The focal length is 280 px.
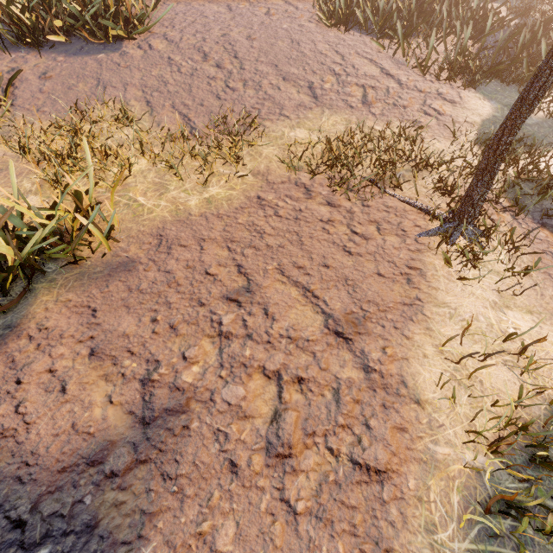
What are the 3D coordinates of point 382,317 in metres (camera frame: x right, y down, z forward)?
(1.24, 0.48, 3.24)

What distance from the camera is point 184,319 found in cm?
313

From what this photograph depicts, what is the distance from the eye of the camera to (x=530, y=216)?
14.7ft

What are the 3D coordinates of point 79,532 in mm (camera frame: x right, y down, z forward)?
(-1404, 1822, 1967)

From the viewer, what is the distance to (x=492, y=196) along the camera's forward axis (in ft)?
15.7

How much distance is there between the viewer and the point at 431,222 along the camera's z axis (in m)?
4.30

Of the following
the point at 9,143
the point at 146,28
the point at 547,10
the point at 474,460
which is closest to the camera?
the point at 474,460

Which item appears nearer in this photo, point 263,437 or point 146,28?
point 263,437

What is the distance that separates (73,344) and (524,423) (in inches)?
171

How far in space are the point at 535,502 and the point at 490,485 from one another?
0.89ft

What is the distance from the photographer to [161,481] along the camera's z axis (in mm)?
2170

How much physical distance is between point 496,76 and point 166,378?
9647 mm

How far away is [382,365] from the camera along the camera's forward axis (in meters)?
2.86

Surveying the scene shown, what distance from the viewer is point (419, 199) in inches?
187

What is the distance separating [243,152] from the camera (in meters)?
5.49

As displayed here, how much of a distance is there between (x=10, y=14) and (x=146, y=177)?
5662mm

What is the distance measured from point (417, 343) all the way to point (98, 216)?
475cm

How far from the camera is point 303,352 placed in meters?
2.92

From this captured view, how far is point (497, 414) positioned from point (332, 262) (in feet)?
7.61

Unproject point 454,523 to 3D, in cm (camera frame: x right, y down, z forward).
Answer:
(133, 185, 207)

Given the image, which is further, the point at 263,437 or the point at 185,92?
the point at 185,92

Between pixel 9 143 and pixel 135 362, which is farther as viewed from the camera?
pixel 9 143

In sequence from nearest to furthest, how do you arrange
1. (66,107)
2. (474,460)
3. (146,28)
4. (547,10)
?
(474,460) → (66,107) → (146,28) → (547,10)
